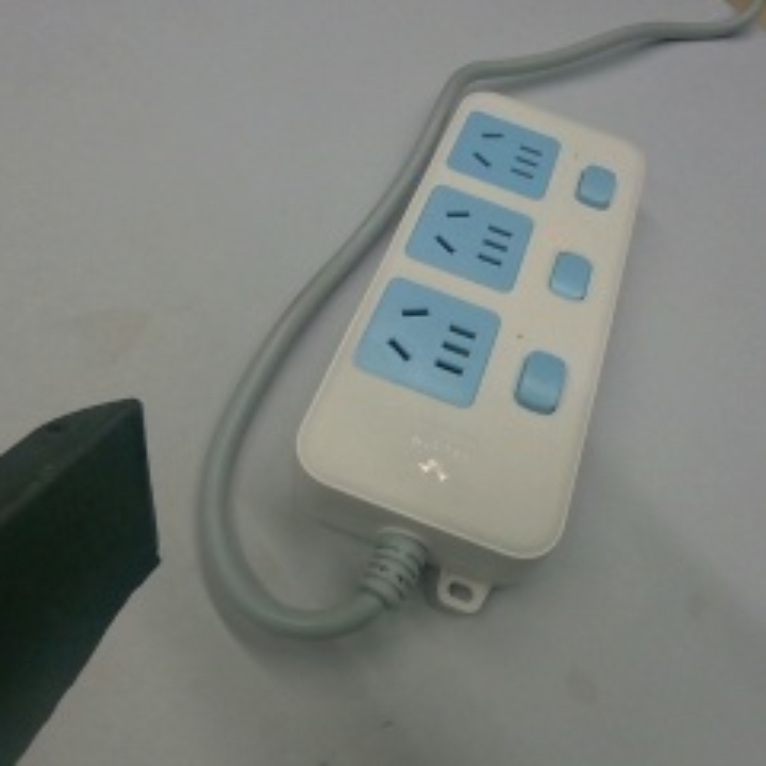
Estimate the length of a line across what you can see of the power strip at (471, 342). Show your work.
Real size ≈ 6.9 cm
Opposite edges: (368, 293), (592, 401)
Size in pixels = √((592 - 368)² + (401 - 293)²) = 249 px
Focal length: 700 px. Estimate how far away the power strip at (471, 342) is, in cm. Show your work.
Depth = focal length × real size / size in pixels = 700 × 6.9 / 249 = 19.4 cm
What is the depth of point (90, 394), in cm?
19.9
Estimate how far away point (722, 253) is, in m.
0.269
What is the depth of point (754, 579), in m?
0.202
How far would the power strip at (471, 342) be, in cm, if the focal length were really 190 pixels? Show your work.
Depth = focal length × real size / size in pixels = 190 × 6.9 / 249 = 5.3 cm
